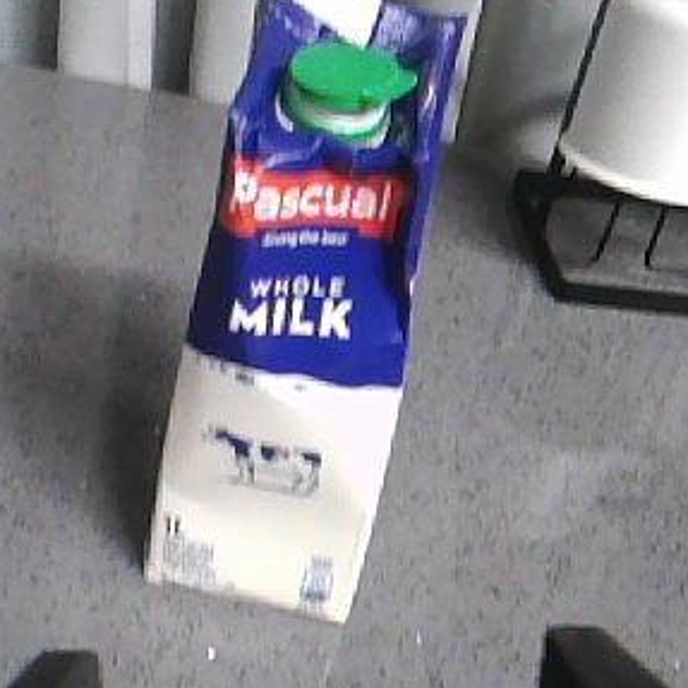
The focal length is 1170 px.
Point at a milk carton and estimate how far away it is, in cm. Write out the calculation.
Pixel: (286, 403)
Edges: (200, 275), (409, 318)
Span in the image = sqrt((409 - 200)^2 + (318 - 275)^2) = 213 px
Actual span: about 6.2 cm
Distance = focal length * actual span / span in the image = 1170 * 6.2 / 213 = 34.1 cm
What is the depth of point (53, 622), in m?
0.40
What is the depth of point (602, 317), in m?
0.63
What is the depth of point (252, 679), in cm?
39.5
